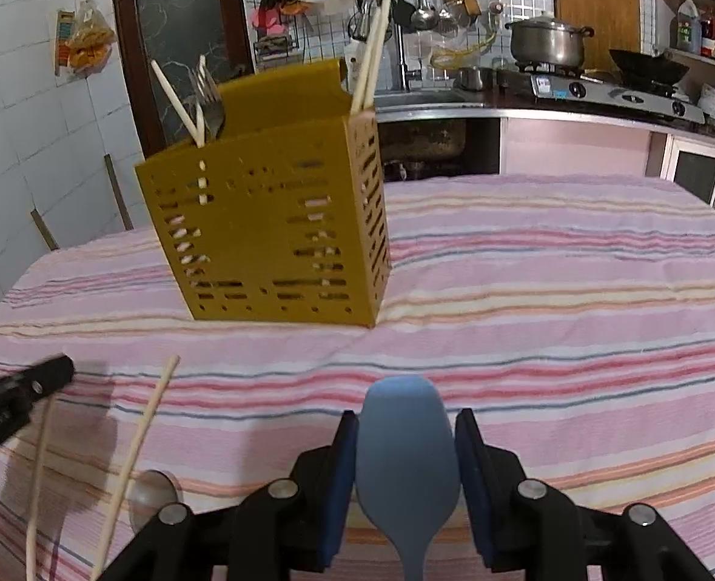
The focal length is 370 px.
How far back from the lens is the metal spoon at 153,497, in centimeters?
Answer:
15.6 centimeters.
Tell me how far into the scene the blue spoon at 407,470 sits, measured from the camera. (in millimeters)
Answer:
92 millimeters.
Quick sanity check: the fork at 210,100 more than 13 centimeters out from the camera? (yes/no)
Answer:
Yes.
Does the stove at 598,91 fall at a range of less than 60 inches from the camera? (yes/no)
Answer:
Yes.
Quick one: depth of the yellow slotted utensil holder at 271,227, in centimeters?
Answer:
21.6 centimeters.
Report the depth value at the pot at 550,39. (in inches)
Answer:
32.8 inches.
